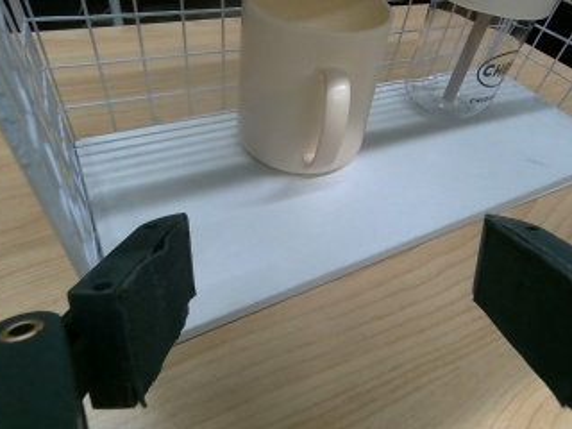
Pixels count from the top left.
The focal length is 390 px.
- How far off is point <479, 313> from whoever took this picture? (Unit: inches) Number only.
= 8.3
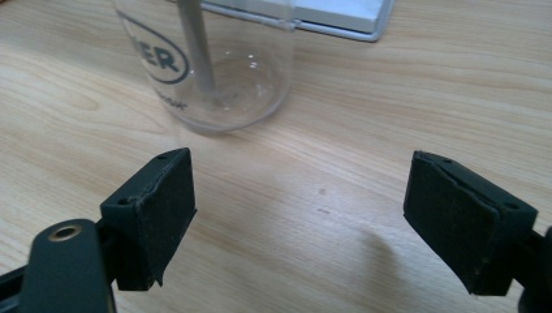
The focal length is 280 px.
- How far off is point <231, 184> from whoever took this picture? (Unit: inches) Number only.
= 5.1
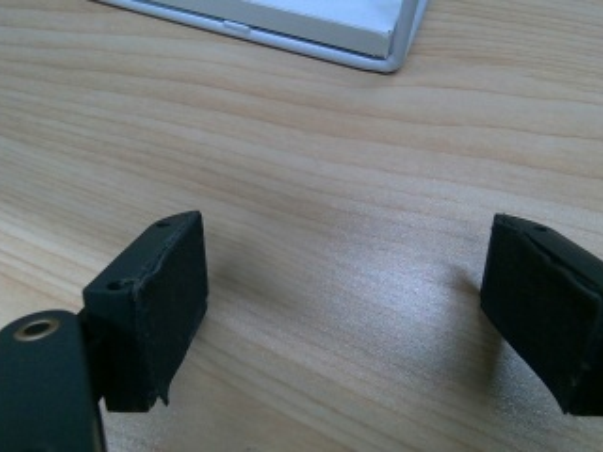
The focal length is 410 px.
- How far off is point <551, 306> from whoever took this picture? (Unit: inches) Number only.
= 2.8
